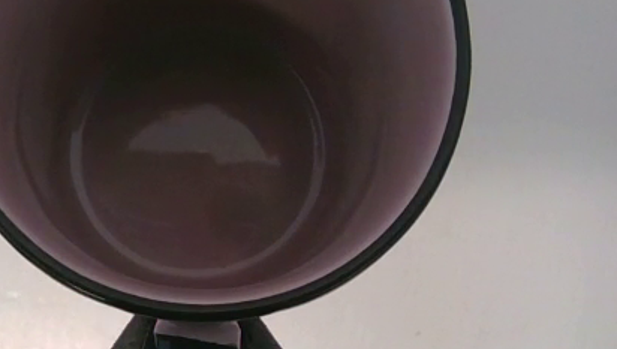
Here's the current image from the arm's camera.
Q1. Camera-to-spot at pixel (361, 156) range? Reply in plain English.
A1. Estimated at 14.4 cm.

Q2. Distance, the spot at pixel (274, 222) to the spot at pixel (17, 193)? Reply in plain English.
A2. 6.7 cm or so.

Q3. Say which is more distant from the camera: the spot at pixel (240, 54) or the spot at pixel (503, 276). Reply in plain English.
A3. I think the spot at pixel (503, 276).

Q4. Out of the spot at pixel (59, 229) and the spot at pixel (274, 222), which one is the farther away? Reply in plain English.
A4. The spot at pixel (274, 222) is the more distant one.

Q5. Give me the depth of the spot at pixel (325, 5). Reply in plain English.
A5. About 14.2 cm.

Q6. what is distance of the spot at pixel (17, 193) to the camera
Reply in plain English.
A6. Roughly 11.1 cm from the viewpoint.

